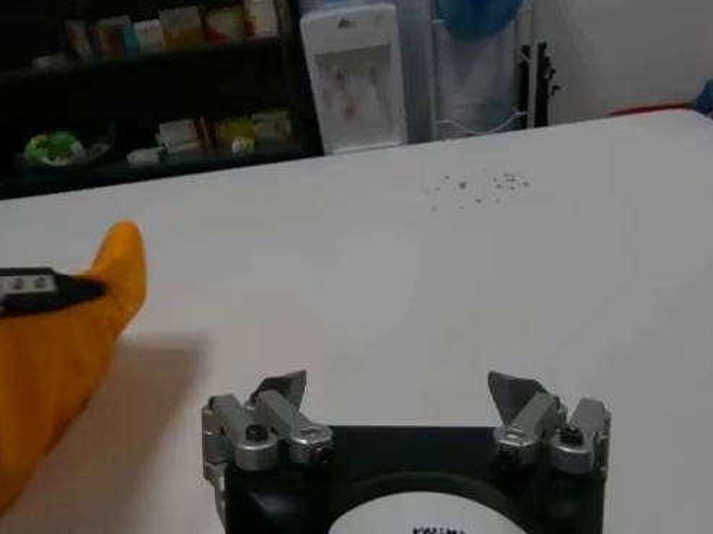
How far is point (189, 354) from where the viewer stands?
373mm

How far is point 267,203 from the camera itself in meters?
0.58

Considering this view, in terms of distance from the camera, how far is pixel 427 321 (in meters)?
0.36

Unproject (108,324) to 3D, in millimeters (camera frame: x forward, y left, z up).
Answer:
(313, 160, -37)

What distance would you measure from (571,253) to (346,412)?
0.788ft

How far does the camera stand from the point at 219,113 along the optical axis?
6.427 feet

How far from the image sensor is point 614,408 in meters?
0.27

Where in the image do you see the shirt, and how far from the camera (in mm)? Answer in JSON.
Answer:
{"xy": [37, 364], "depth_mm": 263}

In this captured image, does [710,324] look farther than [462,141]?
No

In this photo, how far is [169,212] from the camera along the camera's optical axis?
0.60m

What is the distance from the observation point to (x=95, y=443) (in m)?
0.31

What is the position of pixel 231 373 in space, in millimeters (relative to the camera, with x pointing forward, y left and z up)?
(347, 90, -77)

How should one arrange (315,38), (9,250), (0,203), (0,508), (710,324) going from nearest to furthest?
(0,508) < (710,324) < (9,250) < (0,203) < (315,38)

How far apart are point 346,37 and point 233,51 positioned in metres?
0.59

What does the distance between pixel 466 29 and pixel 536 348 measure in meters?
1.39

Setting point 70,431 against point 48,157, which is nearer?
point 70,431

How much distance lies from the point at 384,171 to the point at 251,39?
121.1 centimetres

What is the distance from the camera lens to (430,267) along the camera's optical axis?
0.42 m
